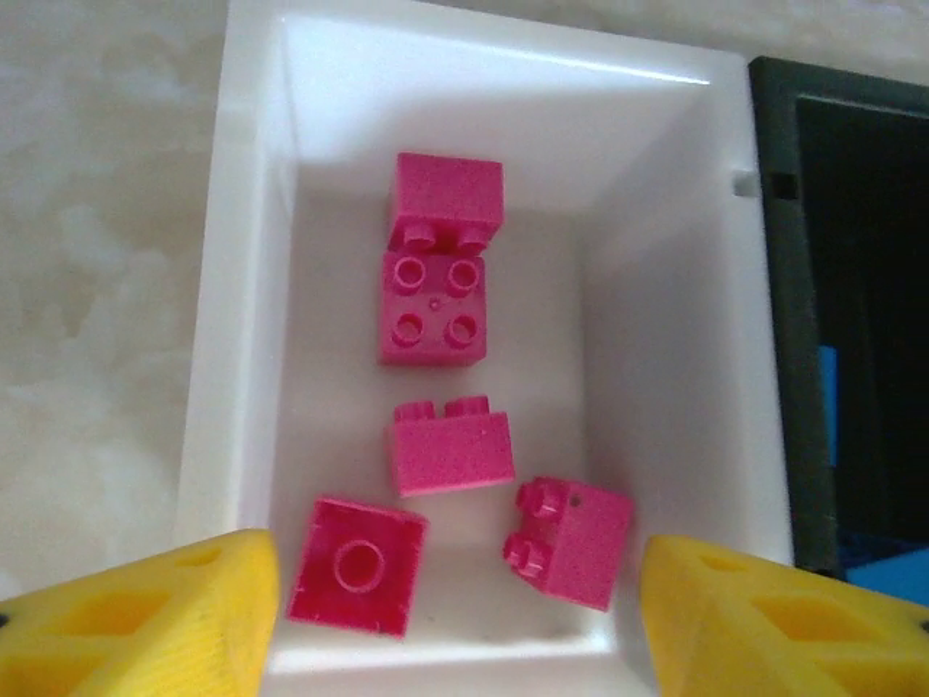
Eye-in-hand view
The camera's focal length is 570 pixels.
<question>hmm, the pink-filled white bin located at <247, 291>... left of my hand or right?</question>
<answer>Left for the pink-filled white bin located at <247, 291>.</answer>
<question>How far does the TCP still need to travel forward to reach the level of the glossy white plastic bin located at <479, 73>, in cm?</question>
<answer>Roughly 8.2 cm ahead of the tips.</answer>
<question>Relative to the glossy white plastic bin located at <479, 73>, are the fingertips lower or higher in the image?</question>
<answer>The fingertips are lower in the image.</answer>
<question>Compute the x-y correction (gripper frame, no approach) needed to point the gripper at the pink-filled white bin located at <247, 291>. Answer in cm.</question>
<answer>Move the gripper 4.0 cm left and 3.6 cm up.</answer>
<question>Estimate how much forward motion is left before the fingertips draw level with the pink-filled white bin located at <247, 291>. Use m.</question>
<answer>0.031 m in the pointing direction.</answer>
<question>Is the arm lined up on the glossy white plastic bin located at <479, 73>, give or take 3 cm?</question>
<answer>no</answer>
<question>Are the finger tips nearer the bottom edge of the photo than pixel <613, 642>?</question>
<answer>No.</answer>
